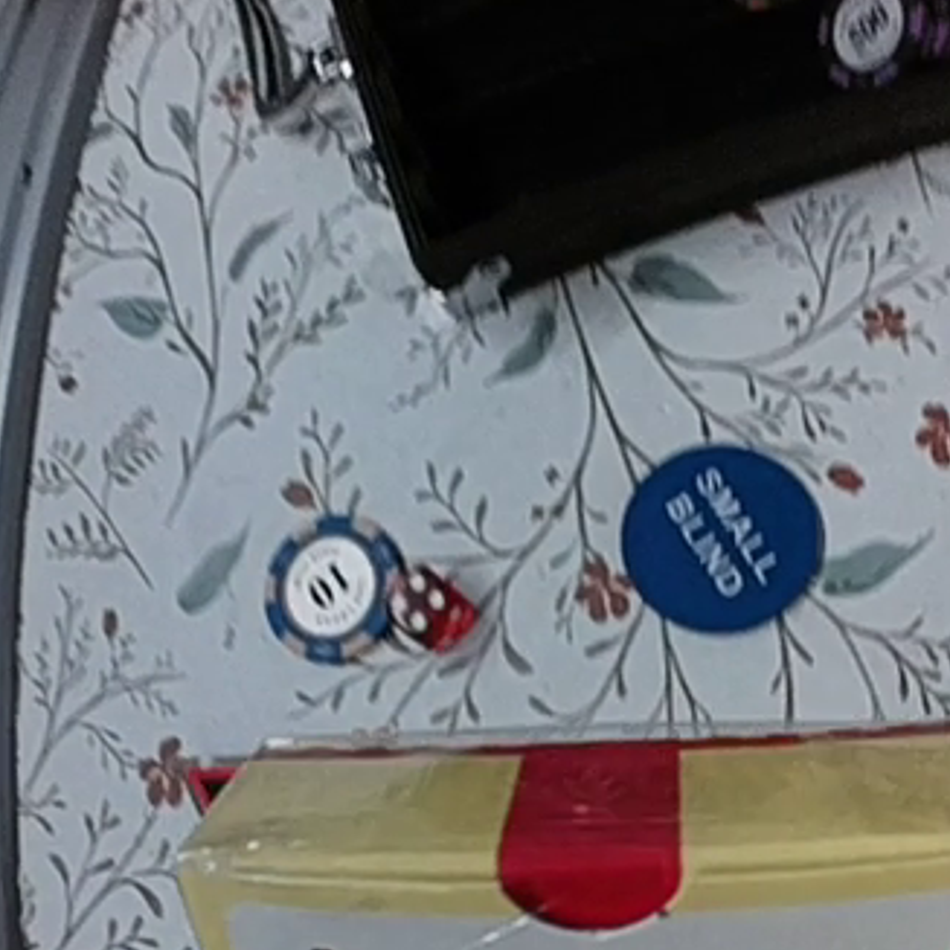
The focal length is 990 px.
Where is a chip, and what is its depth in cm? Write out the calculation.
Position in the image: (332, 576)
Edges: (316, 659), (347, 514)
Size in the image = √((347 - 316)² + (659 - 514)²) = 148 px
True size ≈ 3.9 cm
Distance = focal length · true size / size in the image = 990 · 3.9 / 148 = 26.1 cm
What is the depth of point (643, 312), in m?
0.262
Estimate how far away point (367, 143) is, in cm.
29.2
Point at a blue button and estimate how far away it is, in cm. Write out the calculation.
Position in the image: (724, 533)
Edges: (623, 538), (823, 538)
Size in the image = 823 - 623 = 200 px
True size ≈ 5.0 cm
Distance = focal length · true size / size in the image = 990 · 5.0 / 200 = 24.8 cm
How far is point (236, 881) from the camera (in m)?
0.061
